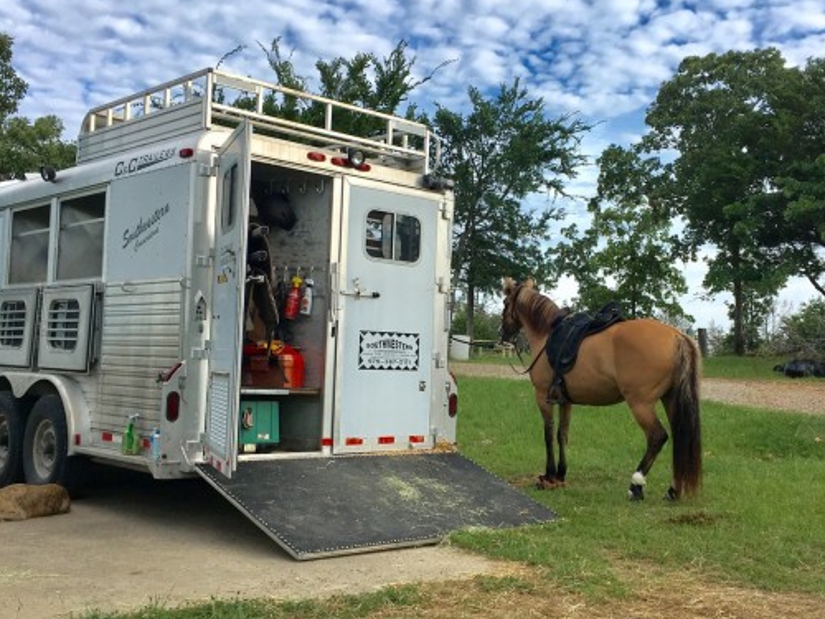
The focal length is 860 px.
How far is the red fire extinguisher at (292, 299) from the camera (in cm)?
700.8
